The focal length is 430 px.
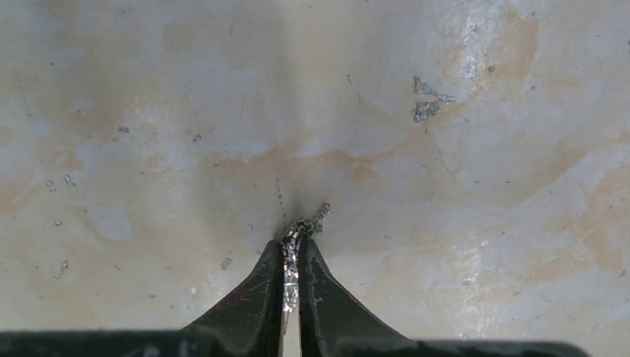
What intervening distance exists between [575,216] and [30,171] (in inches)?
7.05

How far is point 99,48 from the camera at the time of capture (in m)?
0.115

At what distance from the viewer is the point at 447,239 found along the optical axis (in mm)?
148

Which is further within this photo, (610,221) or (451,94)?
(610,221)

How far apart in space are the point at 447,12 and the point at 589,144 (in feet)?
0.201

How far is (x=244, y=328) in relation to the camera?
75 millimetres

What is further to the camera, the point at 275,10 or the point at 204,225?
the point at 204,225

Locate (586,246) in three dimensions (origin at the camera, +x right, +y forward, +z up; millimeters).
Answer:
(94, 149, -24)

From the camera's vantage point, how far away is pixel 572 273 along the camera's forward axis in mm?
155

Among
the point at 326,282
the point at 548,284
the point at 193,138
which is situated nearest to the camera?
the point at 326,282

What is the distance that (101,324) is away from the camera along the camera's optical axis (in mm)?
170

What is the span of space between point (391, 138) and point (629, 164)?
0.075m

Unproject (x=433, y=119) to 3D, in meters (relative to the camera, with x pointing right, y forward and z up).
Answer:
(0.035, 0.126, 0.017)

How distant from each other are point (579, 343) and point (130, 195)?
183mm

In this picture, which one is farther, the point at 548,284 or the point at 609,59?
the point at 548,284

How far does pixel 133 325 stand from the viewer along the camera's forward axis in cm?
17.0

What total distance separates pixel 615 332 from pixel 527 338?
0.113ft

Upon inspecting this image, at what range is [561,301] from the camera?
0.162 m

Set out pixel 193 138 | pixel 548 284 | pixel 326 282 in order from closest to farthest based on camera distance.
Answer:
pixel 326 282
pixel 193 138
pixel 548 284

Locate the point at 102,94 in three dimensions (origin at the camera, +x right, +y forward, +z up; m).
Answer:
(-0.061, 0.122, 0.024)

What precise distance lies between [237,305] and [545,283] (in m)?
0.124

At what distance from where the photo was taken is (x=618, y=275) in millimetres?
156

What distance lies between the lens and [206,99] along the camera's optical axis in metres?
0.123
